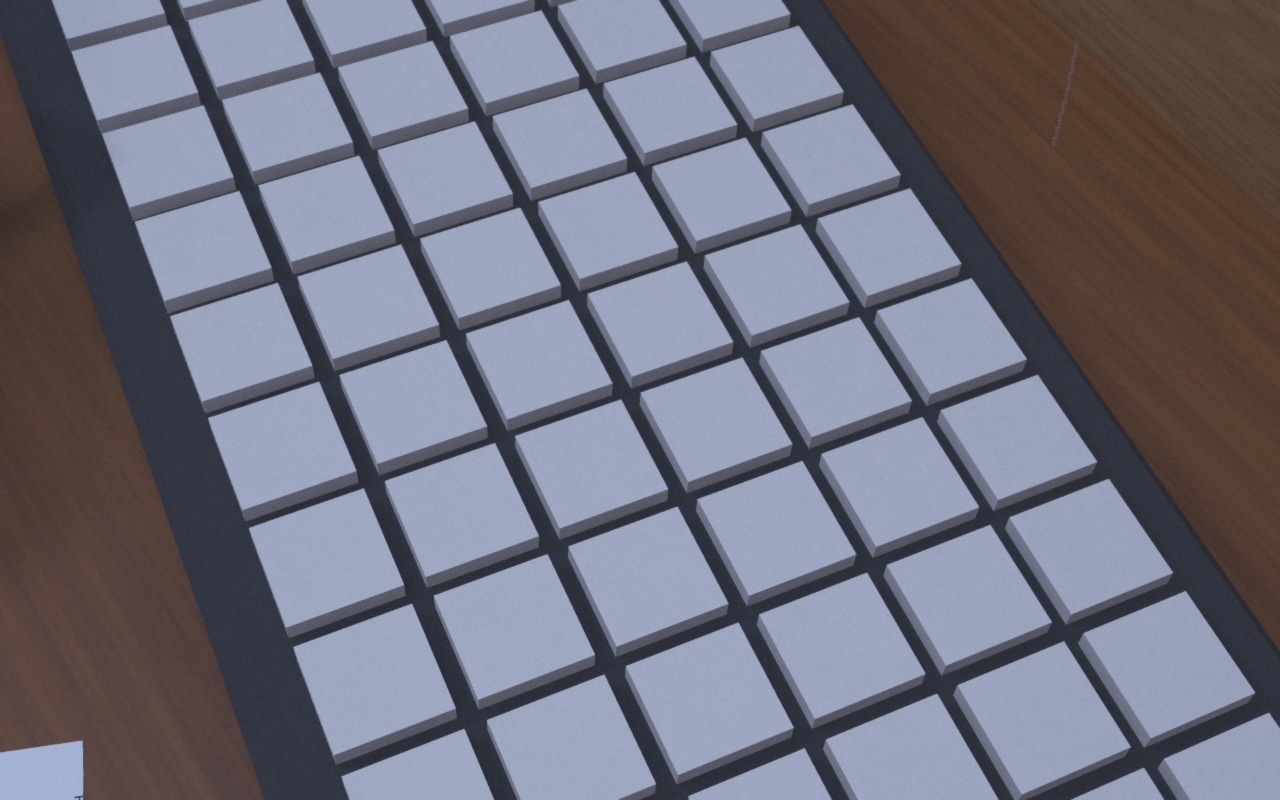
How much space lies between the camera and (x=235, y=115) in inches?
11.02

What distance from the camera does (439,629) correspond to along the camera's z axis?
235 millimetres

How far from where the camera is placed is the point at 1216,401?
277mm

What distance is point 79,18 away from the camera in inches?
11.44

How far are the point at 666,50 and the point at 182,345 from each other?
92 millimetres

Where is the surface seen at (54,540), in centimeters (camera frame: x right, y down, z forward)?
(-8.3, 2.0, 25.6)

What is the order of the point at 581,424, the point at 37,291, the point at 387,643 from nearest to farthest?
the point at 387,643 < the point at 581,424 < the point at 37,291

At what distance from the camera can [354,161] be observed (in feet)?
0.904

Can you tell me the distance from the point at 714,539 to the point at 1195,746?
6.7 centimetres

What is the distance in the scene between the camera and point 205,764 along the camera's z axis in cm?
23.8

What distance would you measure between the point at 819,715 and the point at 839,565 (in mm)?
23

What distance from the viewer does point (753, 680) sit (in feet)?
0.751

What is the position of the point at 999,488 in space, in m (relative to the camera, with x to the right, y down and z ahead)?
(0.049, 0.012, 0.247)

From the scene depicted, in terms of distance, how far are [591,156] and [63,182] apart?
0.266 ft

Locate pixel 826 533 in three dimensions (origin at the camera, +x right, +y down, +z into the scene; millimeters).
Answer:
(25, 18, 242)

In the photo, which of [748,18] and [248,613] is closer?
[248,613]

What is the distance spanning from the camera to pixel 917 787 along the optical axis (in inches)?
8.73

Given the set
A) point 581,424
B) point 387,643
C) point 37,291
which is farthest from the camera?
point 37,291

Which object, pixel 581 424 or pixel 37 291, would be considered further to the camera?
pixel 37 291

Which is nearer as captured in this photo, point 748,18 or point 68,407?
point 68,407

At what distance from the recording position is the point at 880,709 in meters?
0.231

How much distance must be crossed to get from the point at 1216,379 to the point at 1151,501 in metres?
0.039

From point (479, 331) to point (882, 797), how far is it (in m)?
0.087
